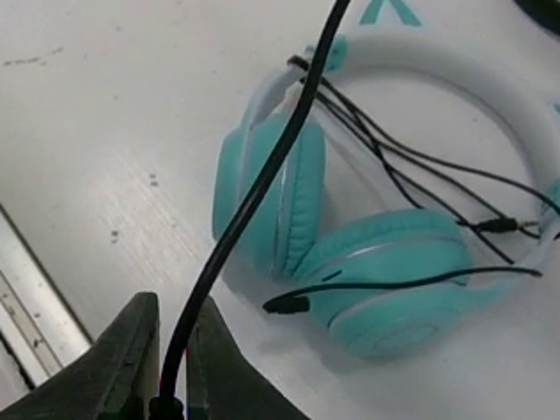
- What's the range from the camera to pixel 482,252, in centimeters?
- 40.2 cm
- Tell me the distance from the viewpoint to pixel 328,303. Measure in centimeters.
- 33.0 cm
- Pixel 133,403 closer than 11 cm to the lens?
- yes
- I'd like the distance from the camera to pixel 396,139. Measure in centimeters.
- 43.5 cm
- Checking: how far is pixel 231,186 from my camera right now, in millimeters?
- 344 mm
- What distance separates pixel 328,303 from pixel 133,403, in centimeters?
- 24.5 cm
